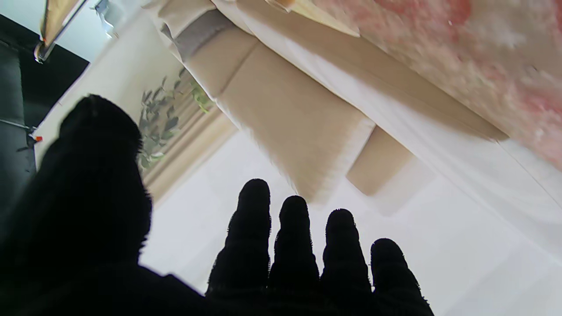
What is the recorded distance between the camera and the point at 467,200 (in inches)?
15.65

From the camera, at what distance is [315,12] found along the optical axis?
2.086 ft

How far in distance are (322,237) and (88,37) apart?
11.429 feet

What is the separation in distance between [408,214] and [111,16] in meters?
2.855

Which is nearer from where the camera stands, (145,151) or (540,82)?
(540,82)

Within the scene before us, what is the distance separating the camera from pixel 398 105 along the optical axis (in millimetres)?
480

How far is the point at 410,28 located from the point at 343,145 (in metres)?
0.230

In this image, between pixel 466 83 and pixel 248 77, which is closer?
pixel 466 83

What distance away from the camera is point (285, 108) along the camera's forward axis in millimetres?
574

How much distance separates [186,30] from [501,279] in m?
1.014

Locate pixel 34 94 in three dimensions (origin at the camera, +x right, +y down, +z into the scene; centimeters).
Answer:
(-277.9, -75.2, 262.0)

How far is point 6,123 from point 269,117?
3017 mm

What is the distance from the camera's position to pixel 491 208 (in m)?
0.382

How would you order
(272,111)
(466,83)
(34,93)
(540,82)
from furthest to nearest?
(34,93)
(272,111)
(466,83)
(540,82)

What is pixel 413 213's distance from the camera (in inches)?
16.46

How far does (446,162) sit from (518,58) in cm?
19.1

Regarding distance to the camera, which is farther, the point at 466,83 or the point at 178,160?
the point at 178,160

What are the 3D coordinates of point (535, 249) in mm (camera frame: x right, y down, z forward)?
(378, 132, 353)

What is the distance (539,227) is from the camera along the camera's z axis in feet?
1.166

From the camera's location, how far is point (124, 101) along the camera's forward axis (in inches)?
31.48

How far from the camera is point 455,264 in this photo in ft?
1.243

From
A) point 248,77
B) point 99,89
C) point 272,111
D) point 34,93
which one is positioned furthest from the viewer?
point 34,93

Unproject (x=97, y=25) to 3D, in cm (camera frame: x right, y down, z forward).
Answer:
(-195.4, -142.3, 246.5)
